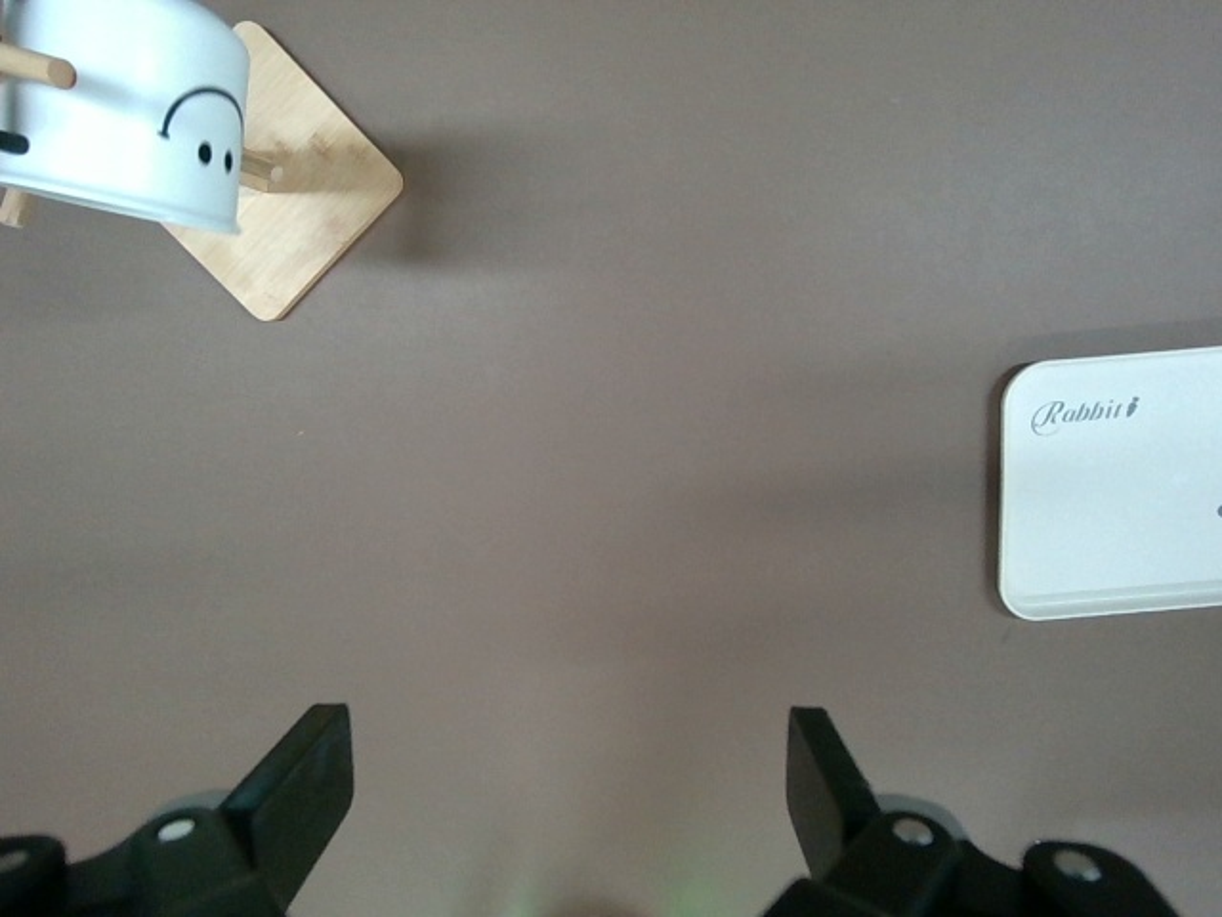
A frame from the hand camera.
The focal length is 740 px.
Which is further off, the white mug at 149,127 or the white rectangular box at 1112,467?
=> the white rectangular box
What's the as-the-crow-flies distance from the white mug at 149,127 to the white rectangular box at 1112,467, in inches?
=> approximately 27.1 inches
